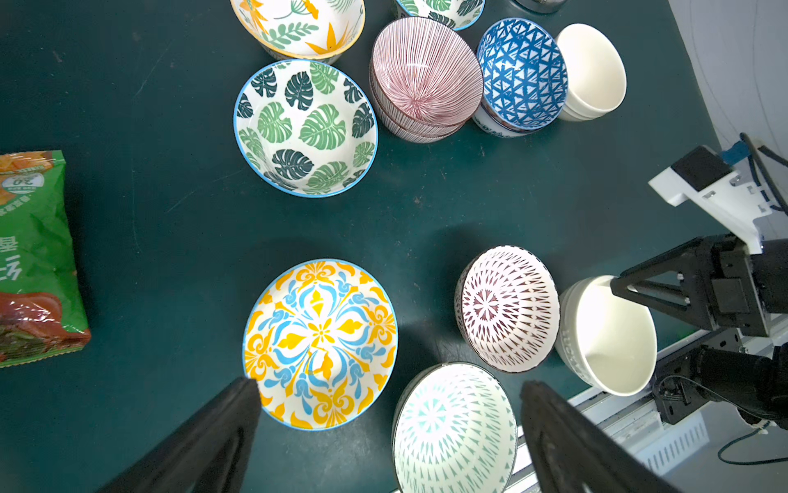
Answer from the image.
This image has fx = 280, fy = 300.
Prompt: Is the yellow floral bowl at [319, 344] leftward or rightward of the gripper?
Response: Left

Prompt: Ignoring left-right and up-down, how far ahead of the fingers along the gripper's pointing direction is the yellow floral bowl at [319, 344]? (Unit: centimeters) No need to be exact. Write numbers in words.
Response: Twelve centimetres

